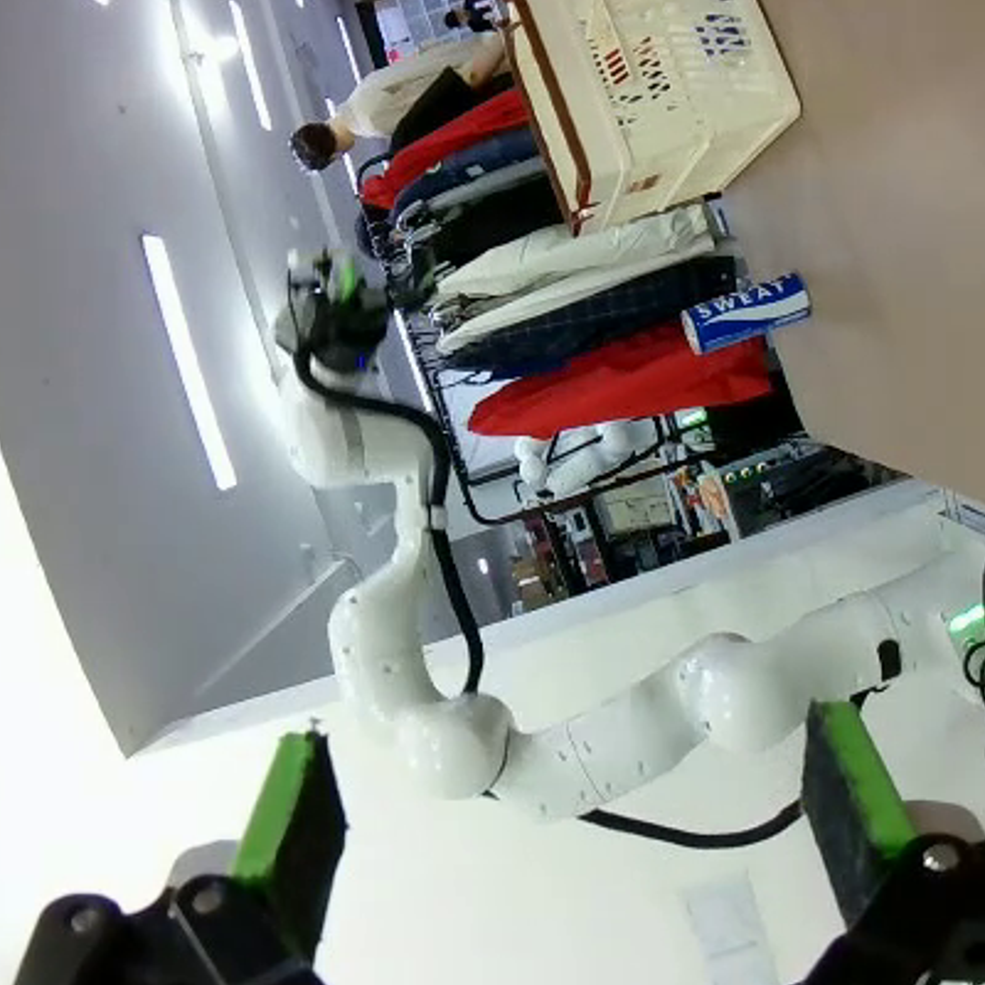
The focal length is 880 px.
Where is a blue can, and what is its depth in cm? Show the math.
Position in the image: (774, 304)
Edge pixels: (686, 334), (807, 293)
Span in pixels = √((807 - 686)² + (334 - 293)²) = 128 px
Physical span ≈ 13.9 cm
Distance = focal length × physical span / span in pixels = 880 × 13.9 / 128 = 95.6 cm
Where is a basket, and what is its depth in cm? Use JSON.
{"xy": [648, 65], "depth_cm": 70.6}
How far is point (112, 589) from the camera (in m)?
2.346
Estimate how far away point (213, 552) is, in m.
3.147
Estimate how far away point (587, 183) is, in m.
0.742
